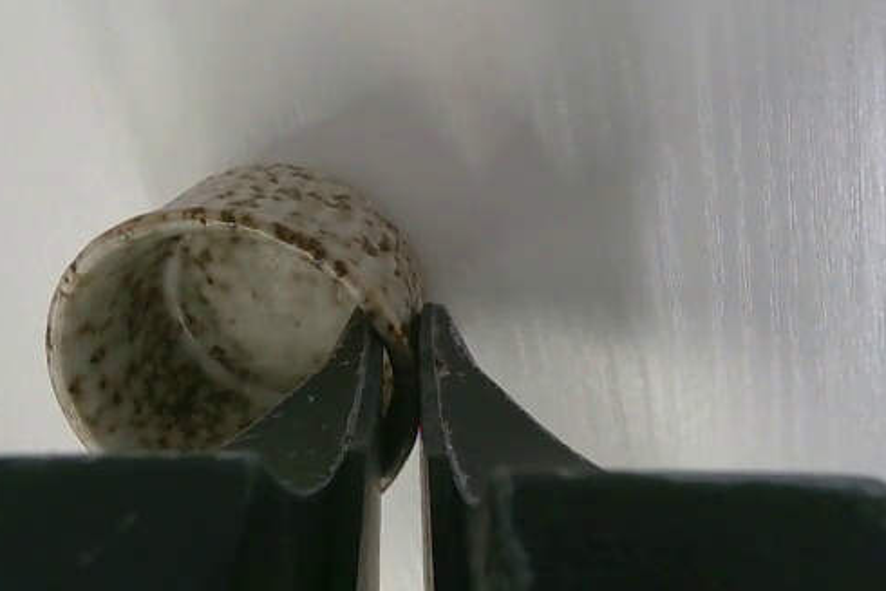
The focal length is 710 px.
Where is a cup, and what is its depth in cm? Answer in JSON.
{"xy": [225, 306], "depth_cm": 16.6}
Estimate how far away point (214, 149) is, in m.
0.169
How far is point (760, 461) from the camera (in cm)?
14.3
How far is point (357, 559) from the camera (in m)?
0.052
